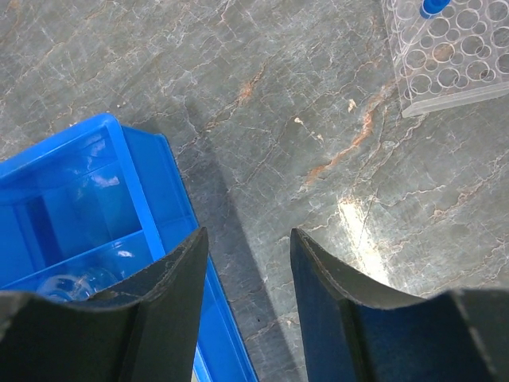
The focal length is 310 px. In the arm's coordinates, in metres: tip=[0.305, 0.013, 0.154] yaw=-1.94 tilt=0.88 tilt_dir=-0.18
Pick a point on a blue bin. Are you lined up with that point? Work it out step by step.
Blue bin: pixel (94, 196)
Spot straight below the gripper: (284, 213)
Gap right in the picture ≈ -0.199 m
Gap up in the picture ≈ 0.016 m
Picture right, in the arm's axes = (cos(yaw), sin(yaw)) = (cos(-1.94), sin(-1.94)) = (-0.361, -0.933)
Picture up, in the arm's axes = (-sin(yaw), cos(yaw)) = (0.933, -0.361)
Move = gap right × picture right + gap up × picture up = -0.199 × (-0.361, -0.933) + 0.016 × (0.933, -0.361) = (0.087, 0.180) m
New position = tip + move = (0.305, 0.013) + (0.087, 0.180) = (0.392, 0.193) m
Distance to move = √(0.087² + 0.180²) = 0.200 m
Lined up (within 0.02 m)? 0.200 ≥ 0.02, so no
